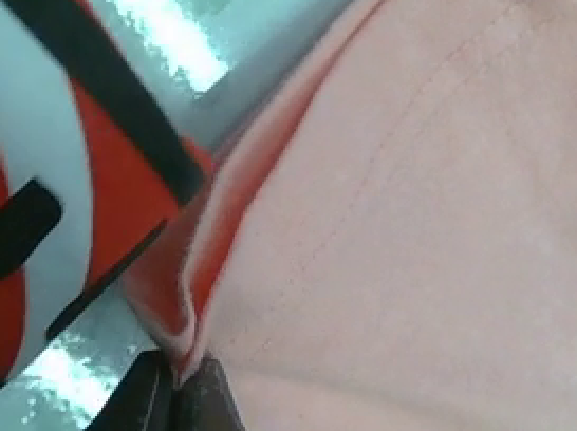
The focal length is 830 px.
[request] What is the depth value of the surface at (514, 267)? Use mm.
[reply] approx. 192 millimetres
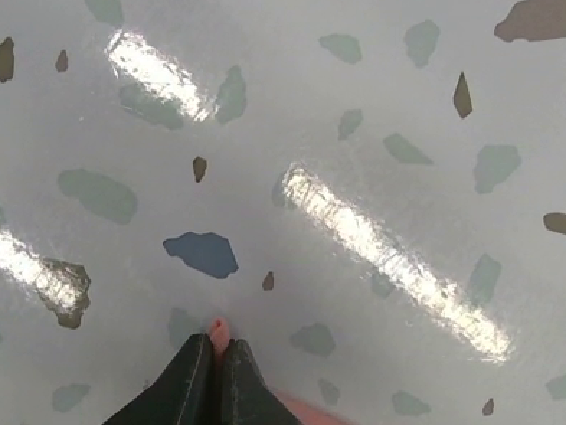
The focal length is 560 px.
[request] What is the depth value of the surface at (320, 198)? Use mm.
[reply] approx. 147 millimetres
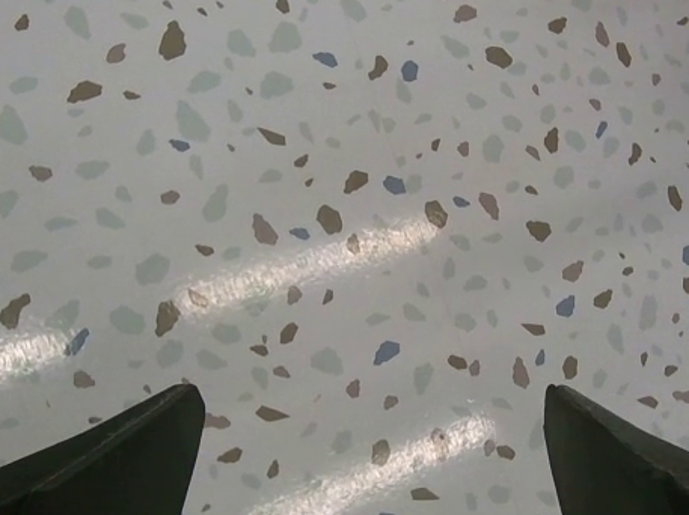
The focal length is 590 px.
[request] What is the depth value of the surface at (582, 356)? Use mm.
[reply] approx. 391 millimetres
